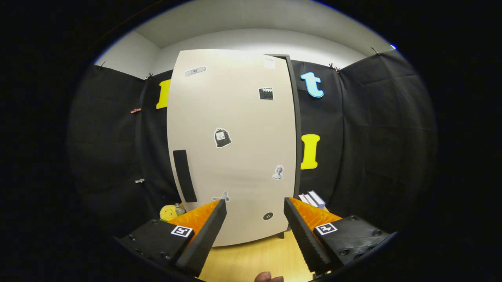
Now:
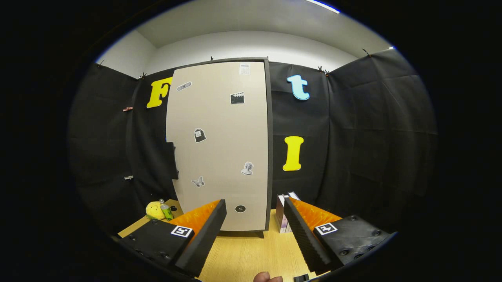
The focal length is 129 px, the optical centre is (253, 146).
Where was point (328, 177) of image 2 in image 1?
[343, 175]
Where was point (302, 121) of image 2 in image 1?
[317, 119]
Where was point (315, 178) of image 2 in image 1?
[330, 177]
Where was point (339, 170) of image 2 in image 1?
[354, 168]
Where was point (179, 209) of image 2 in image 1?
hidden
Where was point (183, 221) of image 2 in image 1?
on the gripper
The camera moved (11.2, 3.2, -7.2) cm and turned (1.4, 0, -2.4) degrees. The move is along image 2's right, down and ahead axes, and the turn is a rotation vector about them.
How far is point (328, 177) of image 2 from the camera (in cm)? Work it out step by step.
Match in image 1: (343, 175)
Lens distortion: too large to triangulate
Depth by eye ~ 94.1 cm
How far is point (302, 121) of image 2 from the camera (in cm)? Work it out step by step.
Match in image 1: (317, 119)
Lens distortion: too large to triangulate
Depth by eye ~ 94.5 cm
